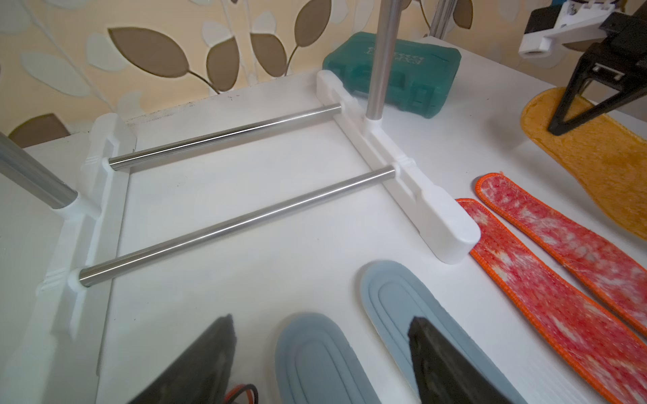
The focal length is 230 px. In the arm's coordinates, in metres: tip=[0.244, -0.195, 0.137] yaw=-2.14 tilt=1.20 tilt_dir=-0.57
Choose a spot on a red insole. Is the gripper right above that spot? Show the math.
Red insole: at (562, 314)
Spot straight below the gripper: (322, 371)
Gap right in the picture ≈ 0.230 m
Gap up in the picture ≈ 0.040 m
Picture right, in the arm's axes = (cos(yaw), sin(yaw)) = (cos(-2.14), sin(-2.14)) = (-0.539, -0.842)
Picture up, in the arm's axes = (-sin(yaw), cos(yaw)) = (0.842, -0.539)
Move = gap right * picture right + gap up * picture up = 0.230 * (-0.539, -0.842) + 0.040 * (0.842, -0.539) = (-0.090, -0.215) m
New position = tip + move = (0.244, -0.195) + (-0.090, -0.215) = (0.154, -0.410) m
Length of the move = sqrt((-0.090)^2 + (-0.215)^2) = 0.233 m
Lined up (within 0.02 m)? 0.233 >= 0.02, so no
